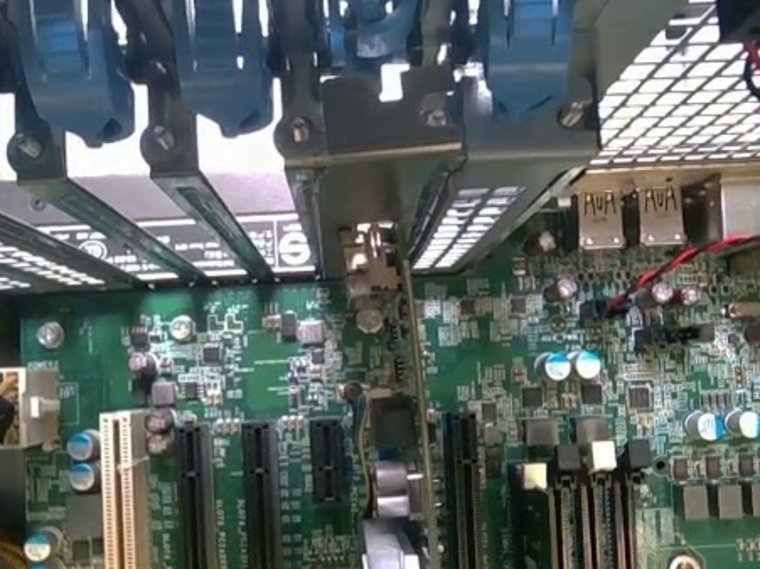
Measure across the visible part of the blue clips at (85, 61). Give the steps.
Actual span ≈ 1.3 cm
Edges: (24, 76), (119, 53)
Span in the image = √((119 − 24)² + (76 − 53)²) = 98 px
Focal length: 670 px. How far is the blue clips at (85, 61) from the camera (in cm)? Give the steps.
Depth = focal length × actual span ÷ span in the image = 670 × 1.3 ÷ 98 = 8.9 cm
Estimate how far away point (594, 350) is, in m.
0.207
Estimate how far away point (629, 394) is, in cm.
20.6
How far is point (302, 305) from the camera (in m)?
0.208
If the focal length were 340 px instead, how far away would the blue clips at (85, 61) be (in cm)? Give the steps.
Depth = focal length × actual span ÷ span in the image = 340 × 1.3 ÷ 98 = 4.5 cm
